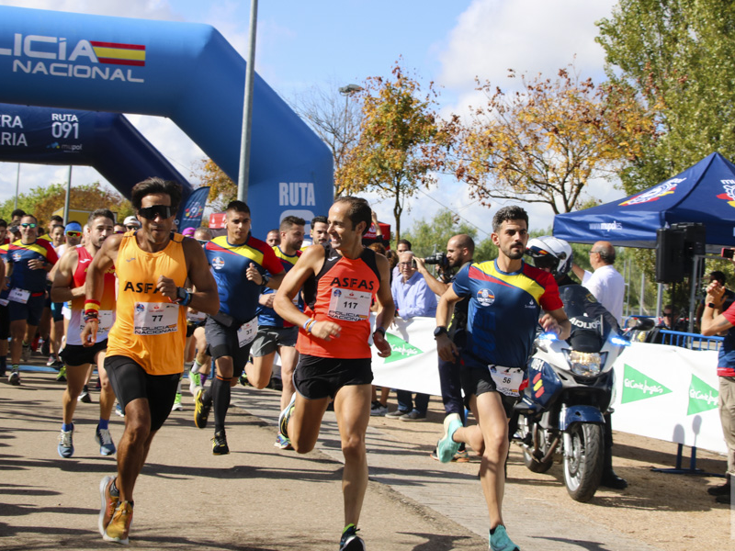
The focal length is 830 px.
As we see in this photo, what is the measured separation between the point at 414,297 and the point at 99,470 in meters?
4.86

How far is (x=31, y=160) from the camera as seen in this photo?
56.6ft

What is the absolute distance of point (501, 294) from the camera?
16.8 feet

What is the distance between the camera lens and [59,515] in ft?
16.0

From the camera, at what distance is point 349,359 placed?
15.6 ft

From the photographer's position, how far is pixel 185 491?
5.69 metres

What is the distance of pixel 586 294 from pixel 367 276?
92.7 inches

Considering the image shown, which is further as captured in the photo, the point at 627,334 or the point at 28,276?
the point at 28,276

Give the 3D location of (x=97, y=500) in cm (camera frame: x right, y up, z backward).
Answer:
(-172, -144, -530)

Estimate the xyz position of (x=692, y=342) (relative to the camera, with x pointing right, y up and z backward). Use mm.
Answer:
(3344, -695, -8505)

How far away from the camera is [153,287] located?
4670mm

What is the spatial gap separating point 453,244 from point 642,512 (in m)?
2.75

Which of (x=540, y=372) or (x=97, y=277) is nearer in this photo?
(x=97, y=277)

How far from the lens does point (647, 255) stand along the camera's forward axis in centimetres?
3391

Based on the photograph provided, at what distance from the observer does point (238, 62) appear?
14010 millimetres

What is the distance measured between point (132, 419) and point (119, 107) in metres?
9.94

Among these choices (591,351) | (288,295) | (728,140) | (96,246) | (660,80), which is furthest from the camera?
(660,80)

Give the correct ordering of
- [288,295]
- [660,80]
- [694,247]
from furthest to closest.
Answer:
[660,80], [694,247], [288,295]

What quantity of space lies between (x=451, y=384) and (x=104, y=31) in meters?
8.83

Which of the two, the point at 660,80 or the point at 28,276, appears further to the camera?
the point at 660,80

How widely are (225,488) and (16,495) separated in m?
1.37

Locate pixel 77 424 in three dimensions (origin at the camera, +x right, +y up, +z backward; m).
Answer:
(-2.82, -1.45, -8.08)

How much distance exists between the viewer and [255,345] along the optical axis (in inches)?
307
